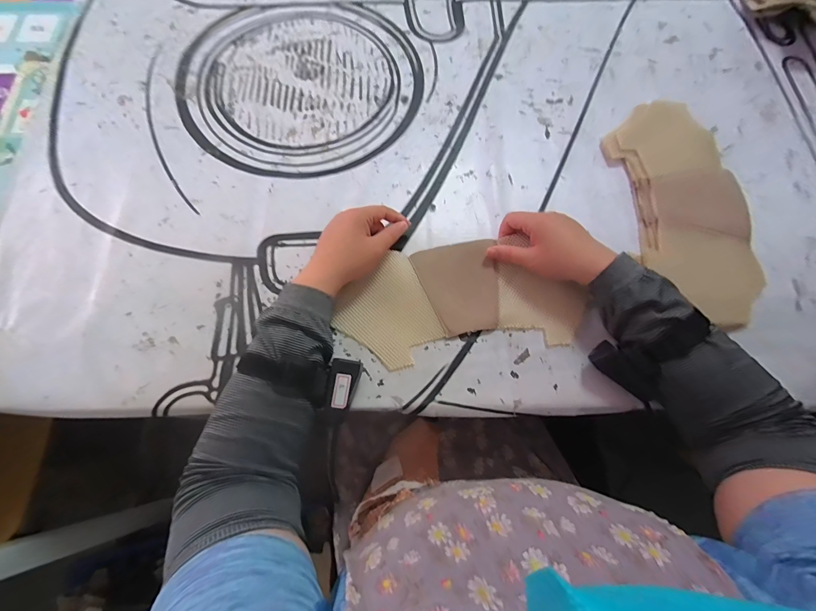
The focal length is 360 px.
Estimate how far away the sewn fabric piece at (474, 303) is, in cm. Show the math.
Endpoints: (332, 325), (583, 288)
Physical size ≈ 31.0 cm
Size in the image = sqrt((583 - 332)^2 + (325 - 288)^2) = 254 px
Distance = focal length * physical size / size in the image = 360 * 31.0 / 254 = 43.9 cm
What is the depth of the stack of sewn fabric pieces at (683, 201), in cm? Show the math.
Endpoints: (647, 103), (728, 332)
Physical size ≈ 32.1 cm
Size in the image = sqrt((728 - 647)^2 + (332 - 103)^2) = 243 px
Distance = focal length * physical size / size in the image = 360 * 32.1 / 243 = 47.6 cm
